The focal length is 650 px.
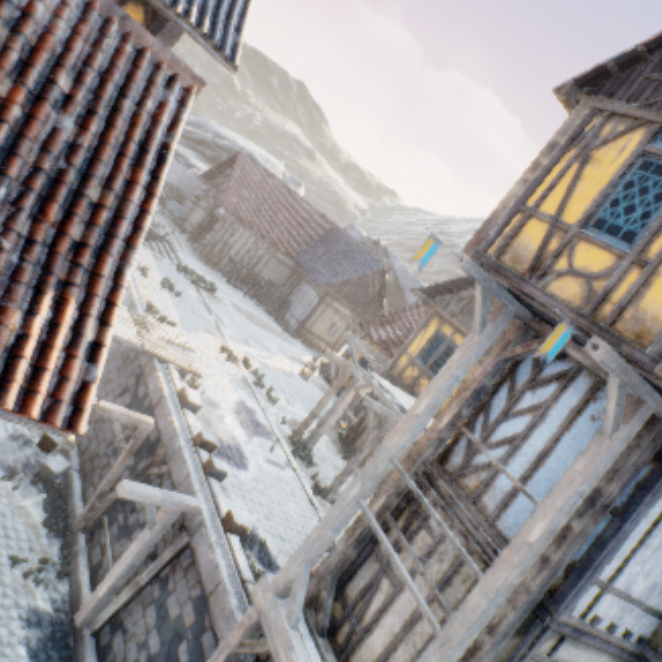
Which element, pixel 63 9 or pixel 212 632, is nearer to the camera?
pixel 63 9

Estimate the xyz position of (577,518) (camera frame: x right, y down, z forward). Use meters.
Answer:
(3.12, 2.28, 8.37)

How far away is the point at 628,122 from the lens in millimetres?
8524

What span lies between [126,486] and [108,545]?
3413mm

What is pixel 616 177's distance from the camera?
27.0 feet

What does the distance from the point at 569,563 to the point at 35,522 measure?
11972 millimetres

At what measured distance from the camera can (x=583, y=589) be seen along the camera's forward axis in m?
8.46

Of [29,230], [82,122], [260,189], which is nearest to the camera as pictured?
[29,230]

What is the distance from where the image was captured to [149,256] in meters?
28.2

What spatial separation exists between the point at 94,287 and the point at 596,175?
6.55m

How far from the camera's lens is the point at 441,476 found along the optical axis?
1059cm

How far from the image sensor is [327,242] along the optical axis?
3883 cm

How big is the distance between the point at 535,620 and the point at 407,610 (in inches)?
81.6

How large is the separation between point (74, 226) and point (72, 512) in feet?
40.0

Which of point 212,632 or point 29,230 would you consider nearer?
point 29,230

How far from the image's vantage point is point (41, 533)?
15579mm

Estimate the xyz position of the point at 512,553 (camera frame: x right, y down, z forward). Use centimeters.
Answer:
(222, 259, 815)

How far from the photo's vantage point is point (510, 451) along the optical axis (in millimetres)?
9885

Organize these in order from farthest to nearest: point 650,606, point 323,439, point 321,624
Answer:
point 323,439 > point 321,624 > point 650,606

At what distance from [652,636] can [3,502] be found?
13.1 meters

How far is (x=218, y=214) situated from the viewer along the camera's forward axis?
120 feet

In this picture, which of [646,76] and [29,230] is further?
[646,76]

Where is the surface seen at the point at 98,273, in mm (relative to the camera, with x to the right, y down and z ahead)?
(-2078, -571, 6009)
